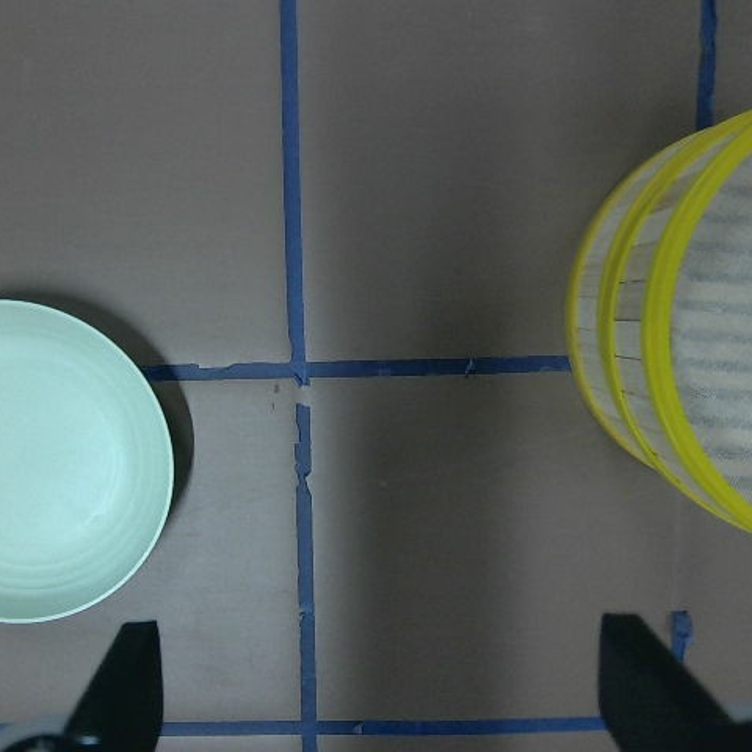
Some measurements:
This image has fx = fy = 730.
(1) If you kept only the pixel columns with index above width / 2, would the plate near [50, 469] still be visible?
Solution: no
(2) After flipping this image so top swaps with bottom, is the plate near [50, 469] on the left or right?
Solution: left
